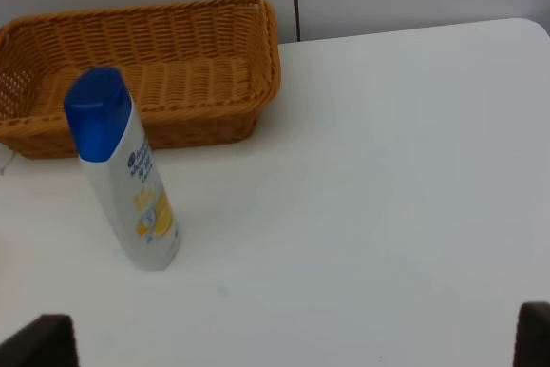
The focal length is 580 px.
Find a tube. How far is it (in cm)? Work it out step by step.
Position in the image: (126, 174)
Opposite edges: (90, 182), (152, 160)
Apparent size = √((152 − 90)² + (182 − 160)²) = 66 px
Physical size ≈ 4.6 cm
Depth = focal length × physical size / apparent size = 580 × 4.6 / 66 = 40.4 cm
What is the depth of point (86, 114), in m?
0.359
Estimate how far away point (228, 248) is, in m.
0.488
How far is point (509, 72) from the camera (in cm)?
62.8
